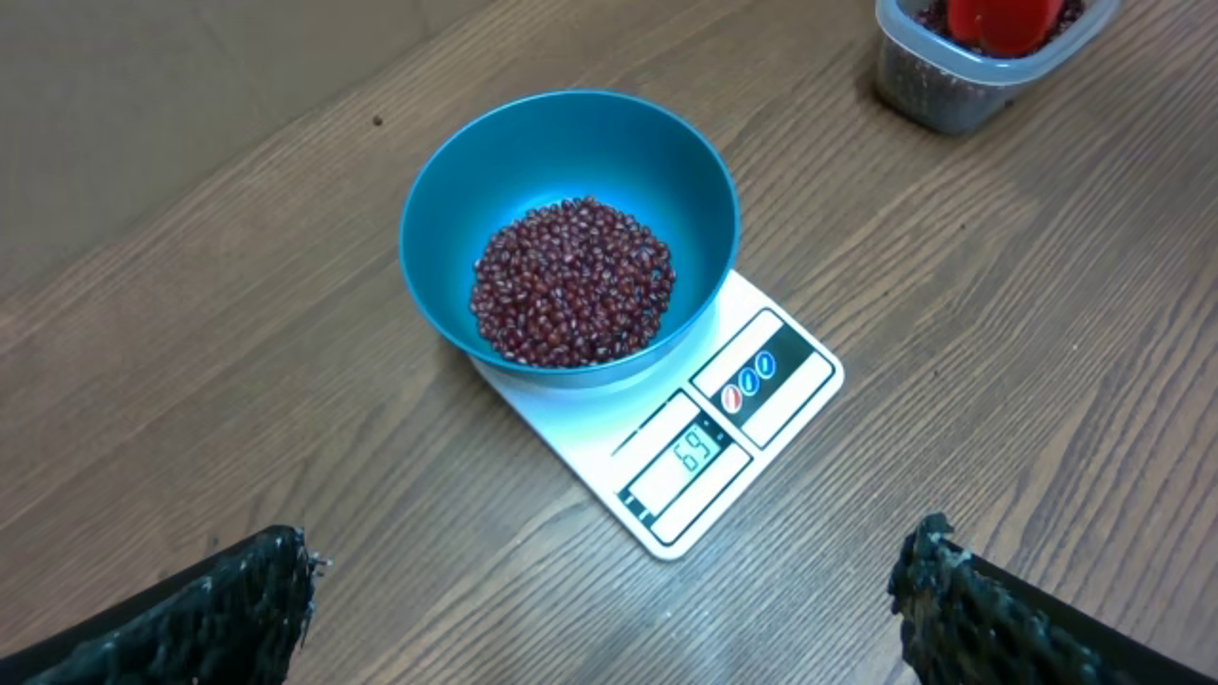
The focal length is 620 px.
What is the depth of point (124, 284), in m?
0.427
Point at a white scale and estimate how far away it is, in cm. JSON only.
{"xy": [802, 371], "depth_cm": 35.0}
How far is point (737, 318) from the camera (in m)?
0.361
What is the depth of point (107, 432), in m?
0.379
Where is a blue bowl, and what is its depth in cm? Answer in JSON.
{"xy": [440, 210], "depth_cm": 33.3}
